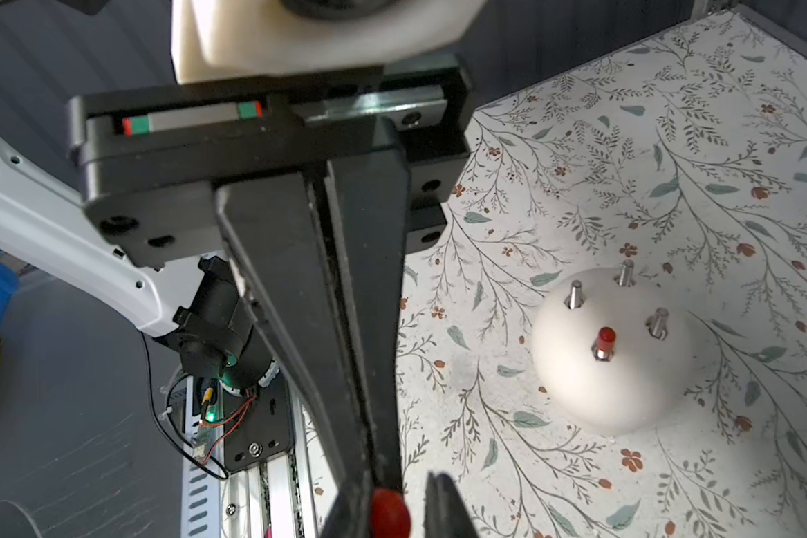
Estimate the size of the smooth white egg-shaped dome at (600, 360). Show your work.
True size ≈ 10.8 cm
Edge pixels: (562, 407), (660, 291)
Apparent size = √((660 - 562)² + (407 - 291)²) = 152 px
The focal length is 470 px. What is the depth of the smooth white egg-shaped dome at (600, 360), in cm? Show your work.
Distance from the camera = focal length · true size / apparent size = 470 · 10.8 / 152 = 33.4 cm
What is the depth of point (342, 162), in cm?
10.4
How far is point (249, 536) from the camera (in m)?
0.419
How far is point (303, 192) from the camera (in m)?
0.102
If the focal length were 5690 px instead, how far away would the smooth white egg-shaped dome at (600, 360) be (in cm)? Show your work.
Distance from the camera = focal length · true size / apparent size = 5690 · 10.8 / 152 = 404.3 cm
